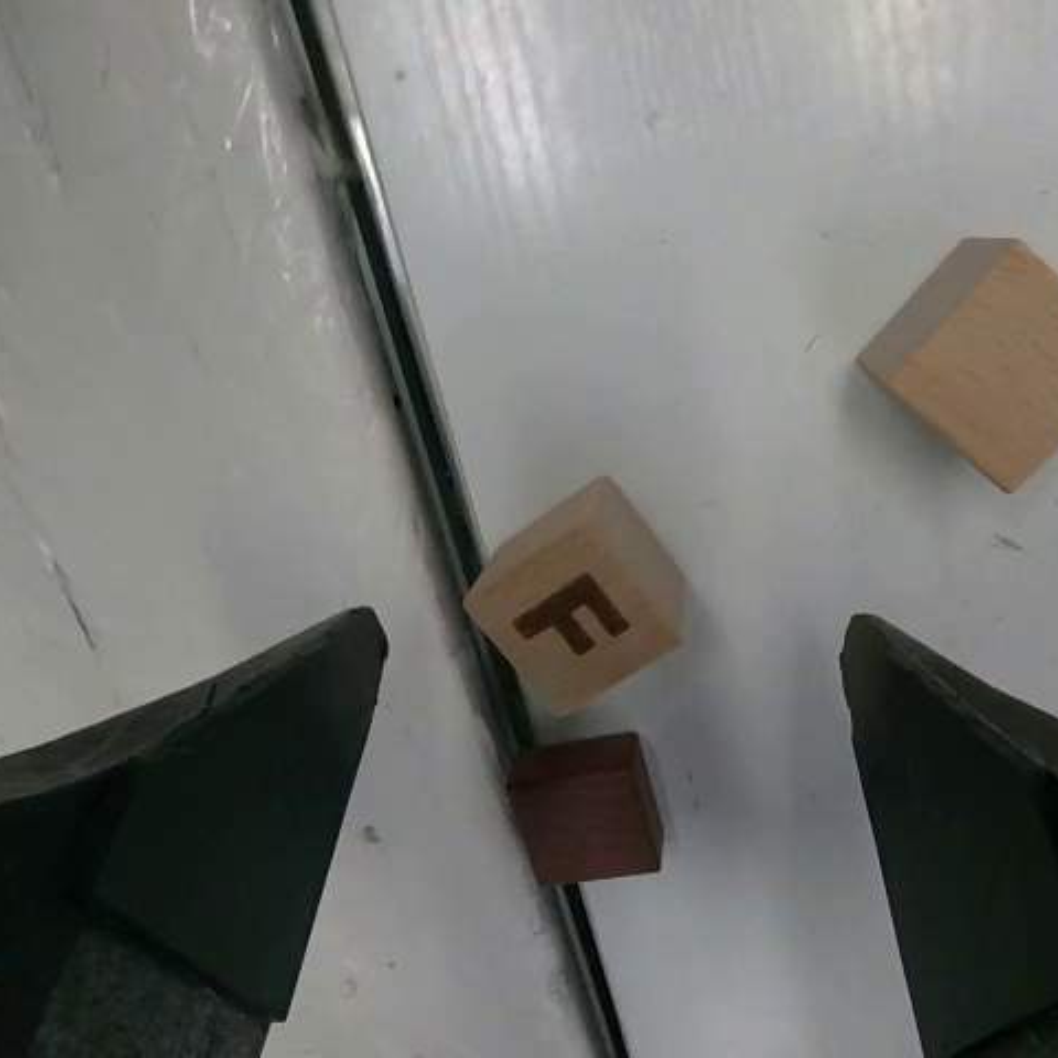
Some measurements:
Input: To reach the plain tan cube seen at x=997, y=351, does the dark brown block seen at x=580, y=794 need to go left or right, judging by the image?
Output: Right
Input: In the photo, compared with the dark brown block seen at x=580, y=794, is the plain tan cube seen at x=997, y=351 down or up?
Output: Up
Input: Looking at the gripper camera image, is the dark brown block seen at x=580, y=794 wider than 0.6 inches? True or false?
Output: True
